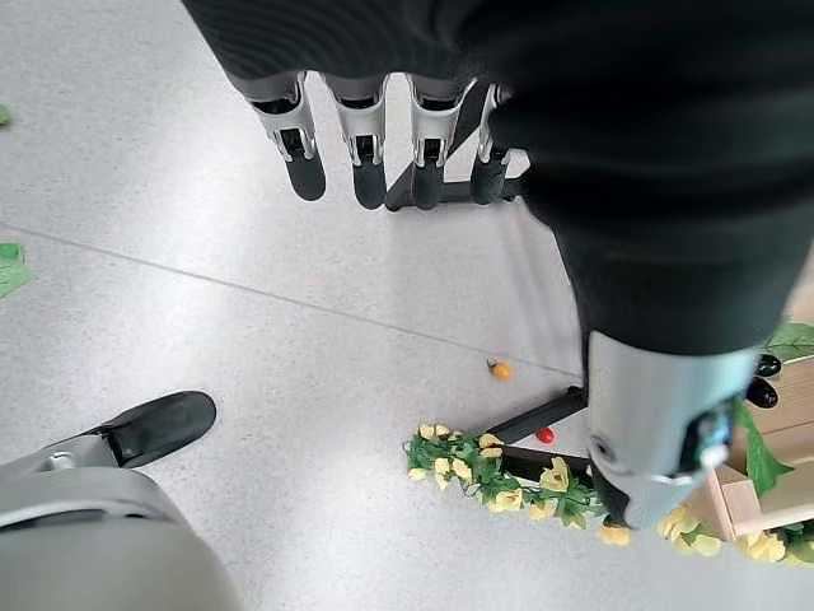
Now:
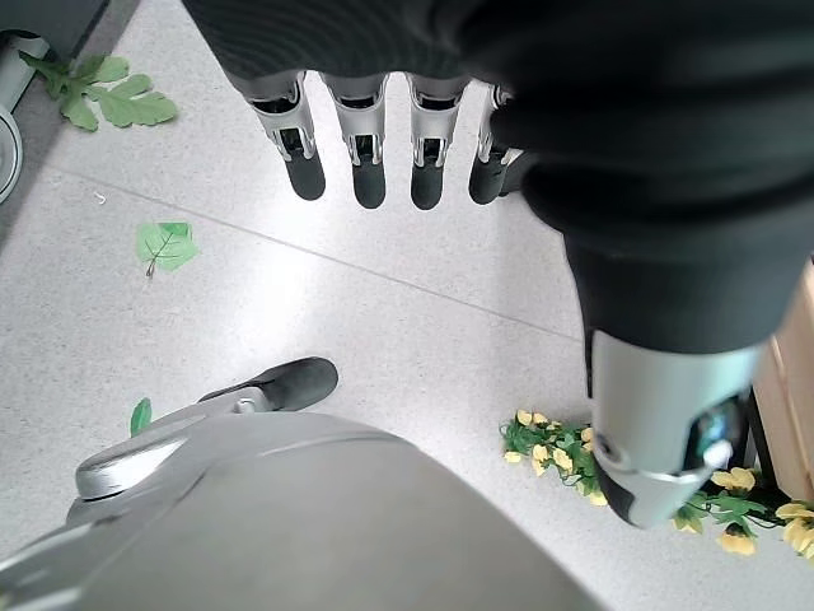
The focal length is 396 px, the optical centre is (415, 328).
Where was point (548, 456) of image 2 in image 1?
[449, 468]
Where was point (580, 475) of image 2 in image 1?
[479, 483]
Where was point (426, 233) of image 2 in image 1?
[317, 249]
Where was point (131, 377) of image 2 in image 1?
out of view
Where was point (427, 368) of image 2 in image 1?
[323, 390]
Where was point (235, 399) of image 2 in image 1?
[49, 454]
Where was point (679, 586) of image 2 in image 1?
[585, 580]
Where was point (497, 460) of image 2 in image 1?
[401, 479]
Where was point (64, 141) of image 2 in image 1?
out of view
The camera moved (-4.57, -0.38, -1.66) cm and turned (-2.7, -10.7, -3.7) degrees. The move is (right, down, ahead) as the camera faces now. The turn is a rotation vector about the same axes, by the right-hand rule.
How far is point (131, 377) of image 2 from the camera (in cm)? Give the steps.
In image 1: out of view, so can't triangulate
Depth by eye: about 49.7 cm
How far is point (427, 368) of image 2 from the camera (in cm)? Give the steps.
In image 1: (323, 390)
Lens distortion: small
Corrected for the turn = (323, 390) rotated by (2.7, 10.7, 3.7) degrees = (396, 366)
Disparity in x = 396 - 427 = -31 px
Pixels from centre = 396 - 415 = -19 px
Depth = (focal length * move right - pixels from centre * move ahead) / disparity = (396 * (-4.57) - (-19) * (-1.66)) / (-31) = (-1809.72 - 31.54) / (-31) = -1841.26 / (-31) = 59.4 cm
